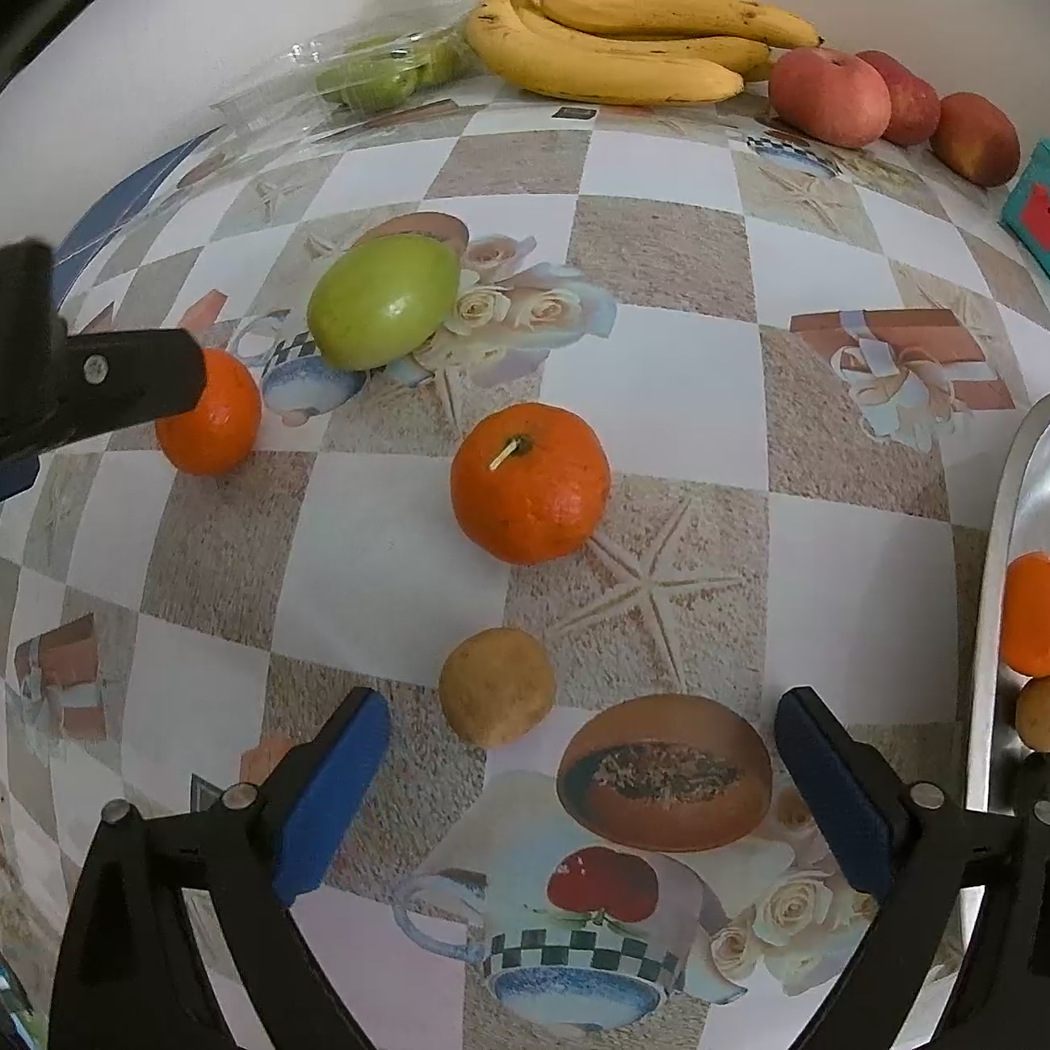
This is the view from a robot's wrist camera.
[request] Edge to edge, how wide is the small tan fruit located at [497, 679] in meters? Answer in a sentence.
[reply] I'd estimate 0.025 m.
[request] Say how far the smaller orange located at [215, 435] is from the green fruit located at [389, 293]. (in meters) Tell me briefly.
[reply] About 0.065 m apart.
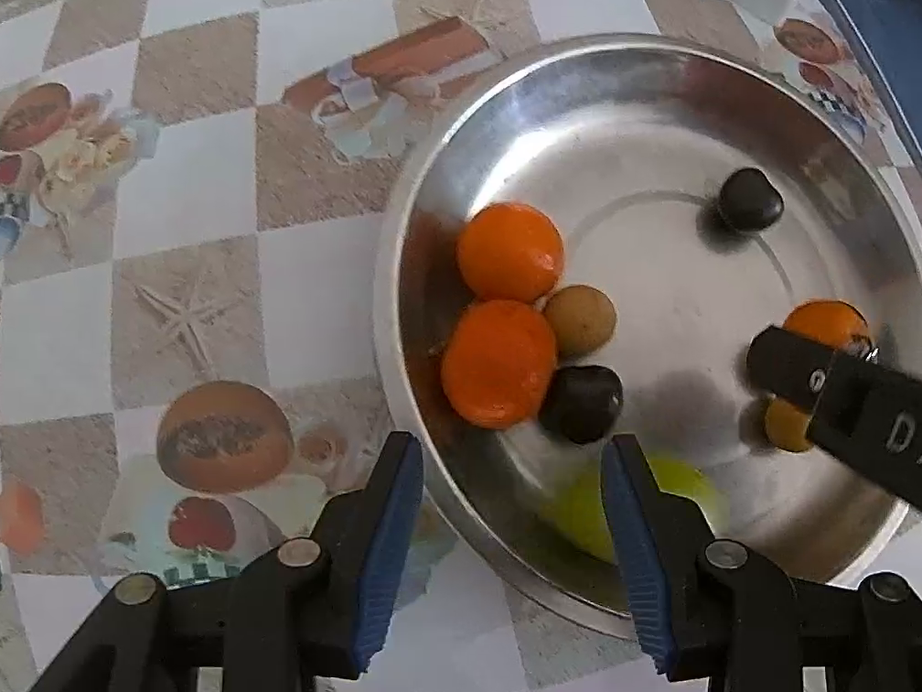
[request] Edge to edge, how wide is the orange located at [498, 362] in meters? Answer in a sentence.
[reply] I'd estimate 0.033 m.
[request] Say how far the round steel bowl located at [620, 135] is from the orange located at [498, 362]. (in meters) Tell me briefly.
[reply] About 0.125 m apart.
